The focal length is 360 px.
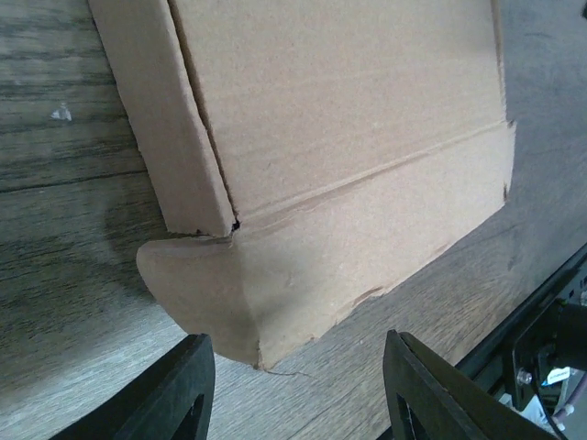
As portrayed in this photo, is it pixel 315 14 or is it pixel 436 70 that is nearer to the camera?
pixel 315 14

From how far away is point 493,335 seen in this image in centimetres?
30.7

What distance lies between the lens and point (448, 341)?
0.263 meters

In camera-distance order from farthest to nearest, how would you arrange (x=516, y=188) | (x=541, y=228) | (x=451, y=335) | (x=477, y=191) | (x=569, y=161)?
(x=569, y=161), (x=541, y=228), (x=516, y=188), (x=451, y=335), (x=477, y=191)

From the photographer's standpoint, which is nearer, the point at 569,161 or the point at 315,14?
the point at 315,14

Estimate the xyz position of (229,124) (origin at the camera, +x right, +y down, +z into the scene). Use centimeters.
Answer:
(-1.8, -2.6, 9.6)

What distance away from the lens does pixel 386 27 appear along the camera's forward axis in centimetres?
13.2

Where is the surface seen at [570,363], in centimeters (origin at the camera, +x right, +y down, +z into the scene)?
(26.2, 13.5, 34.2)

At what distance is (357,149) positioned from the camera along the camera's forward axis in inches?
4.93

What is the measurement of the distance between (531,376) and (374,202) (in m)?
0.305

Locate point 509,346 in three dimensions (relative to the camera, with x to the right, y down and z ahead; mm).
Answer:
(184, 107, 308)

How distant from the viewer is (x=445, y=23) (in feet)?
0.513

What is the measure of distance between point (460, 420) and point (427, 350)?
2.5 centimetres

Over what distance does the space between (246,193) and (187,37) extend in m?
0.042

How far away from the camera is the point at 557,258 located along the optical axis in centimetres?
40.2

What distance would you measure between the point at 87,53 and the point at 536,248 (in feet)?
1.333

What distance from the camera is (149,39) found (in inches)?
3.64

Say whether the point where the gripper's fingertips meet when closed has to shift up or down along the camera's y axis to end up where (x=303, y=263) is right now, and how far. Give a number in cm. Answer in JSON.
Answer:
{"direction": "up", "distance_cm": 2.2}

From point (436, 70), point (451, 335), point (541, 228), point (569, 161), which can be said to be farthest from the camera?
point (569, 161)

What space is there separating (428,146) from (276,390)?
13.1cm

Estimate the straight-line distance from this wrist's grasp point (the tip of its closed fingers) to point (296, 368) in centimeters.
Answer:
9.0

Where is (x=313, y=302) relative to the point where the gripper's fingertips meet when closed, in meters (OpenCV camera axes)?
(0.005, -0.008, 0.025)

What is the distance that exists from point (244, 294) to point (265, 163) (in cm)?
3.8

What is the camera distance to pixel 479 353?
29.0 cm

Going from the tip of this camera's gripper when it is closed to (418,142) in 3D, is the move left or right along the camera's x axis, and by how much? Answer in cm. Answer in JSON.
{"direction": "right", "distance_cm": 4.9}

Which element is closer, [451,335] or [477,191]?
[477,191]

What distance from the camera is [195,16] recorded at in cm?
8.9
